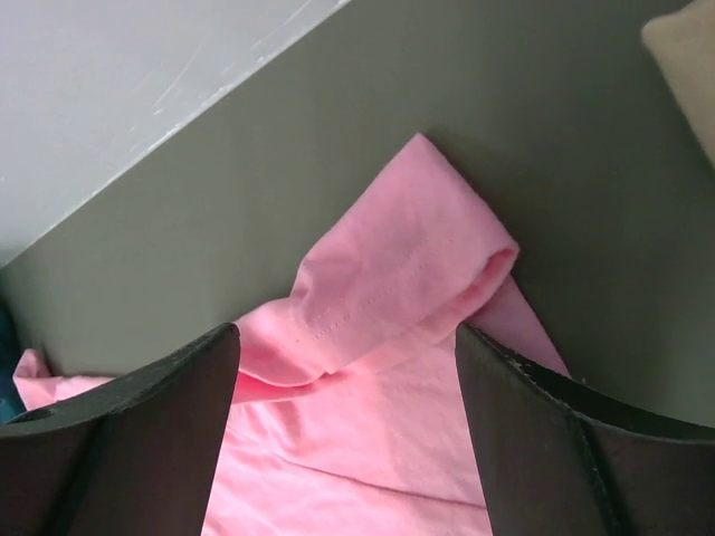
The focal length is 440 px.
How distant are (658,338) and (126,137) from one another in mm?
271

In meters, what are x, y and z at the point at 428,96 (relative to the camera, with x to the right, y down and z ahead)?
(0.024, -0.059, 0.146)

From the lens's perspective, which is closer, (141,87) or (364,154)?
(364,154)

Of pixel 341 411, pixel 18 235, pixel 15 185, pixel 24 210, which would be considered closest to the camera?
pixel 341 411

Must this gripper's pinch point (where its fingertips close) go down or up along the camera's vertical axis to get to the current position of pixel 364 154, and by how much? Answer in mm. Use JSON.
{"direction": "up", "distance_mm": 65}

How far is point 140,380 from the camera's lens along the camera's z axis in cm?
9.3

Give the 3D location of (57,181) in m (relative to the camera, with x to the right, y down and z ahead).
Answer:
(-0.207, -0.062, 0.299)

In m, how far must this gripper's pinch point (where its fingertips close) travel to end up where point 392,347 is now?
0.028

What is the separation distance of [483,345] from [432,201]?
0.053 meters

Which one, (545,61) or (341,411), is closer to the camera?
(545,61)

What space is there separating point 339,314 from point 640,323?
3.91 inches

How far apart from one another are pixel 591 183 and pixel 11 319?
67.9cm

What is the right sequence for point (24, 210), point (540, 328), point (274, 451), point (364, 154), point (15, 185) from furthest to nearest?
point (24, 210)
point (15, 185)
point (274, 451)
point (364, 154)
point (540, 328)

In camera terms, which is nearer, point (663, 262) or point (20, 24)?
point (663, 262)

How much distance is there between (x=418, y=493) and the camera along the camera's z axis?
0.173m

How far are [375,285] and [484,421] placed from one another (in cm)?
6.5

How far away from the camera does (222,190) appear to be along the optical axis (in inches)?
9.06

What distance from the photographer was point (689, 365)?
111 millimetres

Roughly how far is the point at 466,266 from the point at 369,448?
0.306ft

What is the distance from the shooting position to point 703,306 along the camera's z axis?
0.107 m

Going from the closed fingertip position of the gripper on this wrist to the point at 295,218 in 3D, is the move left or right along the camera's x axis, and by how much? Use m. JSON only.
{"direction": "left", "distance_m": 0.024}

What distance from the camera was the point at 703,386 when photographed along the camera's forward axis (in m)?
0.110

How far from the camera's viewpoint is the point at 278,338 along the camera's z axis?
7.48 inches

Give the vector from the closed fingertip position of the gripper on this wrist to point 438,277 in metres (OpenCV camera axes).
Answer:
(0.031, -0.018, 0.001)

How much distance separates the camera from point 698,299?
0.108 meters

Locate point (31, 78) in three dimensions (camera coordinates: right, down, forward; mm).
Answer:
(-130, -77, 173)

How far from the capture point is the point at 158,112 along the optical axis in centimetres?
22.7
